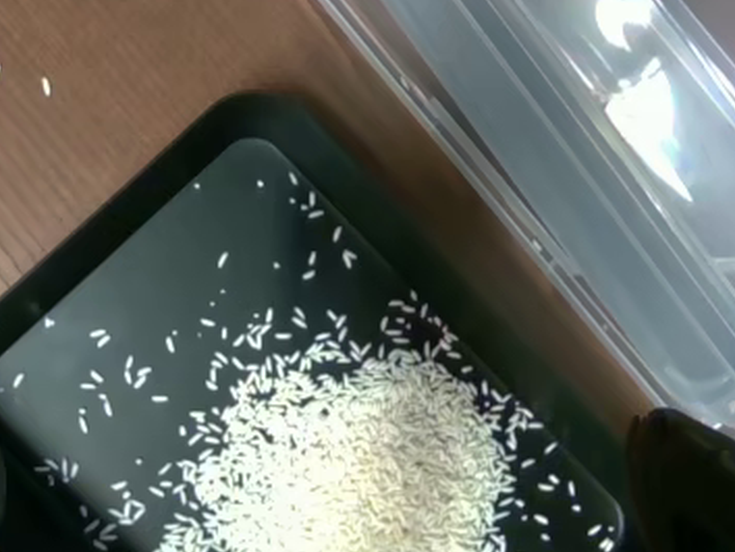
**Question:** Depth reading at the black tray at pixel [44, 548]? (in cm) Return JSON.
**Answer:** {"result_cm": 26.3}

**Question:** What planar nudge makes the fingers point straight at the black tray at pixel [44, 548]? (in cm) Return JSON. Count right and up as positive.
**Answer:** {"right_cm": -10.4, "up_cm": -16.3}

